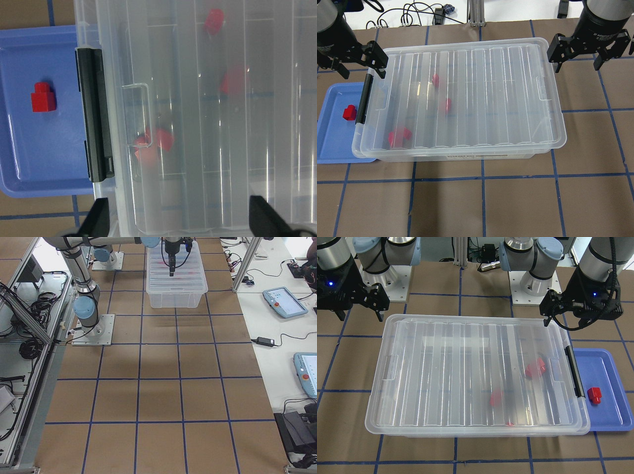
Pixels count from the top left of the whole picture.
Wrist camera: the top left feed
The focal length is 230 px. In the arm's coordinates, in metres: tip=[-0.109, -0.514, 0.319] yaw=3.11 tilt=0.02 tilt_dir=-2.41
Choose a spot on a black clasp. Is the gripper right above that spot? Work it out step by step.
Black clasp: pixel (94, 113)
Where the gripper would land: (165, 133)
Offset right in the image ~ -0.091 m
Offset up in the image ~ 0.053 m
Image right, in the arm's axes = (cos(yaw), sin(yaw)) = (cos(3.11), sin(3.11)) = (-1.000, 0.032)
Image up, in the arm's axes = (-sin(yaw), cos(yaw)) = (-0.032, -1.000)
Move = offset right * image right + offset up * image up = -0.091 * (-1.000, 0.032) + 0.053 * (-0.032, -1.000) = (0.089, -0.056) m
Target = tip + move = (-0.109, -0.514) + (0.089, -0.056) = (-0.020, -0.570) m
Length of the move = sqrt(0.089**2 + (-0.056)**2) = 0.105 m
Lined up (within 0.02 m)? 0.105 >= 0.02, so no
